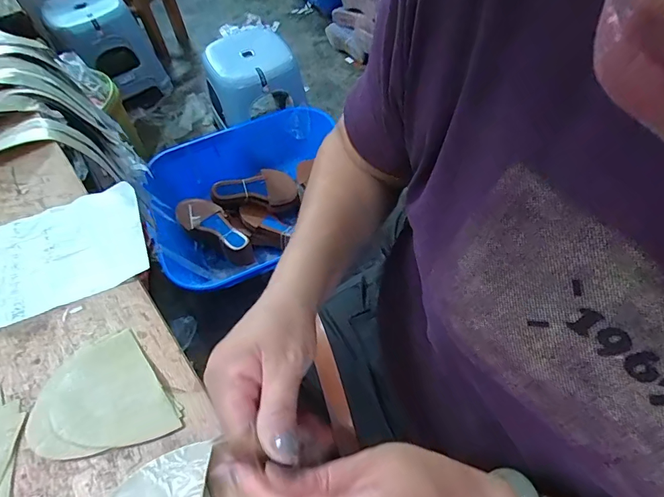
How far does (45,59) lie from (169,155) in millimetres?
554

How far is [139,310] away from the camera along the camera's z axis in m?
0.39

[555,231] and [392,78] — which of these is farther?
[392,78]

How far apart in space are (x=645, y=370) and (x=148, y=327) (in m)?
0.36

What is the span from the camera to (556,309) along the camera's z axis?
0.642 ft

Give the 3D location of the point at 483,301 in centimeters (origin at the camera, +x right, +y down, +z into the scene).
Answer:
(7.8, 2.7, 21.4)

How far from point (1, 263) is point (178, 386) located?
9.56 inches

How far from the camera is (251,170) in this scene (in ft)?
4.39

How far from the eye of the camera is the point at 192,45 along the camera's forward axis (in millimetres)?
1767

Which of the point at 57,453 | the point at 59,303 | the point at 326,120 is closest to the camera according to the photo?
the point at 57,453

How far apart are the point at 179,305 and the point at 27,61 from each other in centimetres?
66.9

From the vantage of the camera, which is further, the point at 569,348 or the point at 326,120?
the point at 326,120

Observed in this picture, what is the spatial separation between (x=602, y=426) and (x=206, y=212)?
3.614 ft

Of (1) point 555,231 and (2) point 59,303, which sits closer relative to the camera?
(1) point 555,231

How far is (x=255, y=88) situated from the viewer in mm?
1217

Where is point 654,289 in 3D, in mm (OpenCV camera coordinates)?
(130, 16, 167)

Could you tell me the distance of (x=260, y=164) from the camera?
4.410 ft

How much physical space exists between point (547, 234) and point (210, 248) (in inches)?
43.19

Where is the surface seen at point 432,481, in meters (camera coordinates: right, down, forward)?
(0.053, 0.123, 0.217)

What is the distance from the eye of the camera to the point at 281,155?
1.35 metres

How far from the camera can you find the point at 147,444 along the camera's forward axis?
325 millimetres

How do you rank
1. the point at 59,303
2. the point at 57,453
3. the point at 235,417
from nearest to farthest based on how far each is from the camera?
the point at 235,417 → the point at 57,453 → the point at 59,303

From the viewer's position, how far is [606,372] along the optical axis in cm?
18.7
